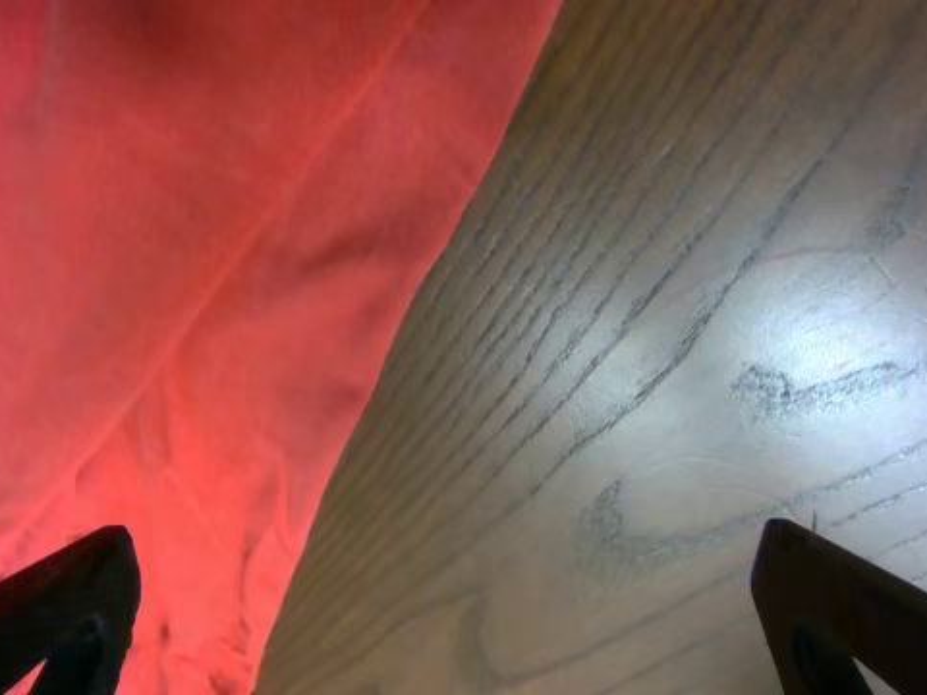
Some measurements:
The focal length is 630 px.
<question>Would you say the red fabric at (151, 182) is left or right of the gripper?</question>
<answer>left</answer>
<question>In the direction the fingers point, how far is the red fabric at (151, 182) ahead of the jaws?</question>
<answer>10.8 cm</answer>
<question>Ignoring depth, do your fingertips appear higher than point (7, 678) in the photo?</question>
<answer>yes</answer>
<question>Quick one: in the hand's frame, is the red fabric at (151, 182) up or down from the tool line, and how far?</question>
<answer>up: 4.0 cm</answer>
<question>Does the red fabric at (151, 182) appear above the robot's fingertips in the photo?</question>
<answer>yes</answer>
